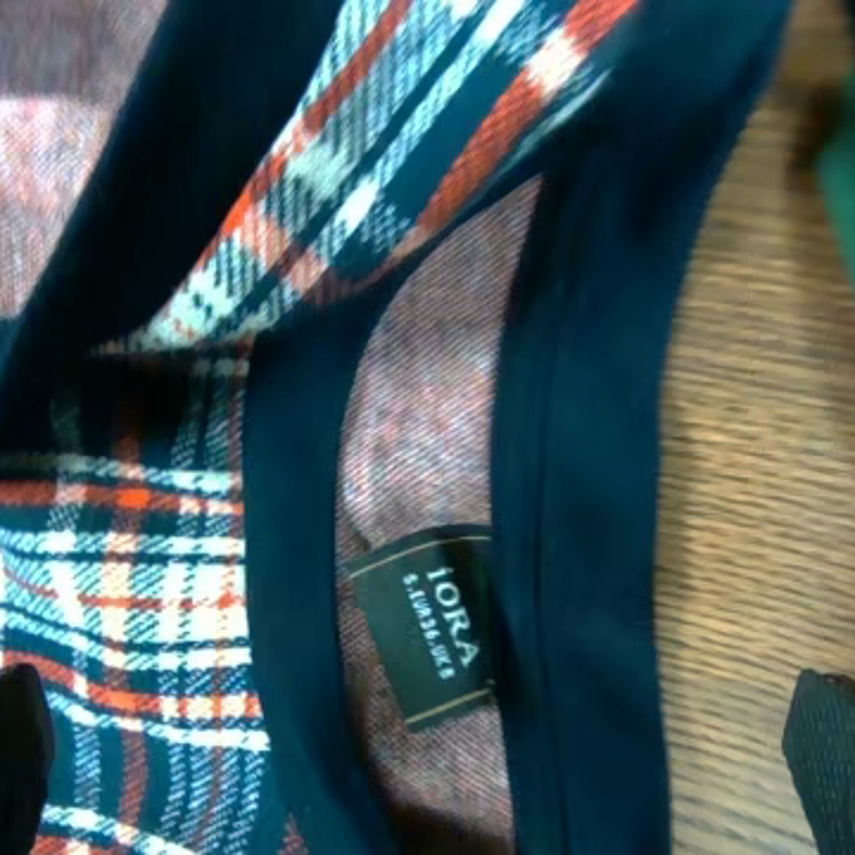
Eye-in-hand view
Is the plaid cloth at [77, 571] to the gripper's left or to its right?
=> left
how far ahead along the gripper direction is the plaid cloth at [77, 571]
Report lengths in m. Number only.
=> 0.043
